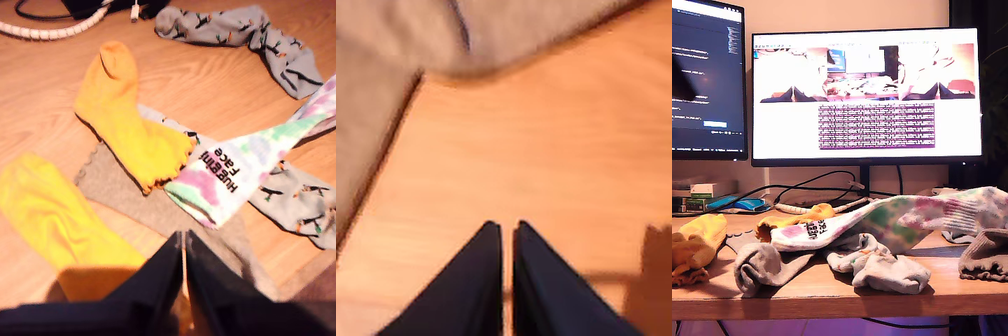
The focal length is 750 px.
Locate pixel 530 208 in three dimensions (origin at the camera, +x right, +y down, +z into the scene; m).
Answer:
(0.010, 0.014, 0.273)

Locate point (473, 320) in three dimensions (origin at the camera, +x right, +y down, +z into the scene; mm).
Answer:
(-4, 19, 97)

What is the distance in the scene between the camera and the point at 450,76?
264 millimetres

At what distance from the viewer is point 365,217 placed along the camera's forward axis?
0.272m

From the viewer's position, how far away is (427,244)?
27.1 cm

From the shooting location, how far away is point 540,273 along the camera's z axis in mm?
110

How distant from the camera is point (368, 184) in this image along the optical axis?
0.275m

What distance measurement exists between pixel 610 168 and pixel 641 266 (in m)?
0.036

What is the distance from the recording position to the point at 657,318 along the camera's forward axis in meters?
0.265

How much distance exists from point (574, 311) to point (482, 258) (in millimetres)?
21

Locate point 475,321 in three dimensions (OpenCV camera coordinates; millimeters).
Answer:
(-4, 19, 97)

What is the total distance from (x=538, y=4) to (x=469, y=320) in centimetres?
19.6

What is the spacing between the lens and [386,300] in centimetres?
26.7

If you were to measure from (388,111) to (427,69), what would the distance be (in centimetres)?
2.4

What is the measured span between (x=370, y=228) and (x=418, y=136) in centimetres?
3.7

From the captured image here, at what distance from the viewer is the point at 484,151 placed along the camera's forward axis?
0.277 meters

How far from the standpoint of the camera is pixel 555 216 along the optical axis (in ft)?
0.894

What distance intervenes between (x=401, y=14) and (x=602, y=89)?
0.080 meters
